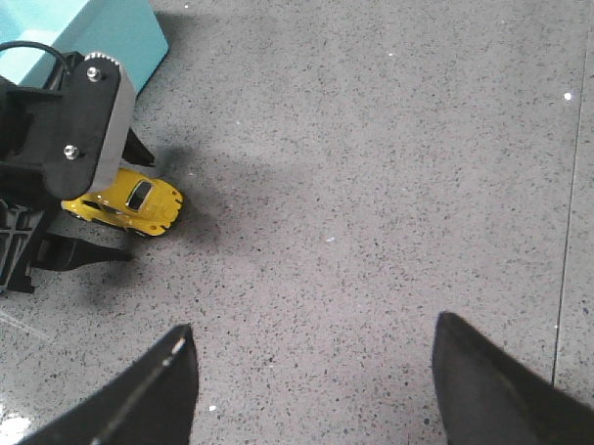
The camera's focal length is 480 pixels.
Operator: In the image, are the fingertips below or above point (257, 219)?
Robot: below
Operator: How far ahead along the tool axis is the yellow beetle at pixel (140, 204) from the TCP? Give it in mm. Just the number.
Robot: 253
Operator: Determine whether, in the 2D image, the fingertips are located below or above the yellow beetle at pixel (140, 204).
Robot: below
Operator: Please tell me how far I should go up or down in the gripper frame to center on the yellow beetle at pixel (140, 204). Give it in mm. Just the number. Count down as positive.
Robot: 46
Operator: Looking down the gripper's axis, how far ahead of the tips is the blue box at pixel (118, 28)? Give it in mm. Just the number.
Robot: 368
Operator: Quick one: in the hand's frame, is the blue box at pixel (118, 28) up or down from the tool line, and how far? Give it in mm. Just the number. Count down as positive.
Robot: -81
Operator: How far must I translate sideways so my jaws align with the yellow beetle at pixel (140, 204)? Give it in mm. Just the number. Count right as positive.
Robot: -135
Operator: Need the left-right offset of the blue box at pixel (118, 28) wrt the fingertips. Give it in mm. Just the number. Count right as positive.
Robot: -177
